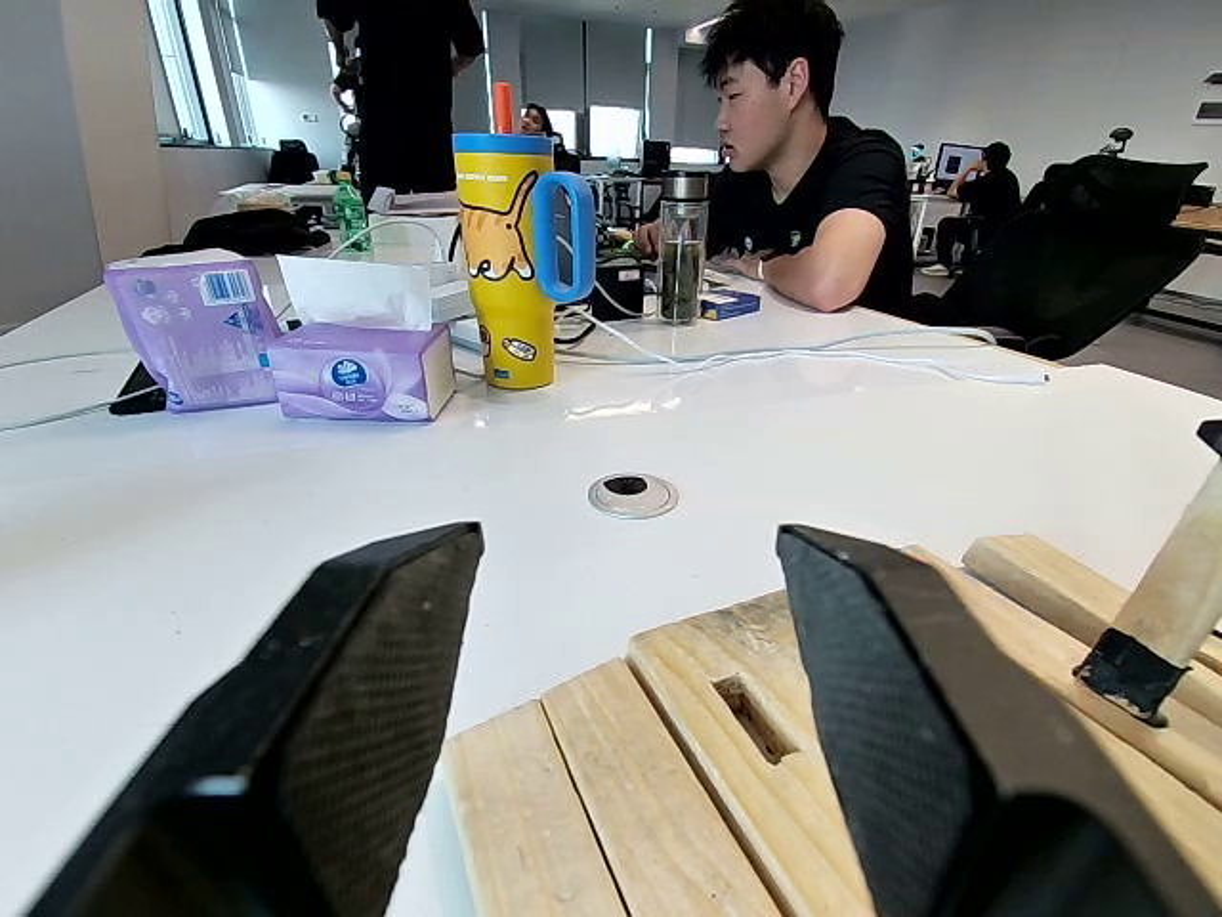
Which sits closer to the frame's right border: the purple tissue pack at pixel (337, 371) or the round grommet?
The round grommet
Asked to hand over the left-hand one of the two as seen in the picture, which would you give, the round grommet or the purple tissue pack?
The purple tissue pack
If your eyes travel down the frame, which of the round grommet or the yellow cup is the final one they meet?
The round grommet
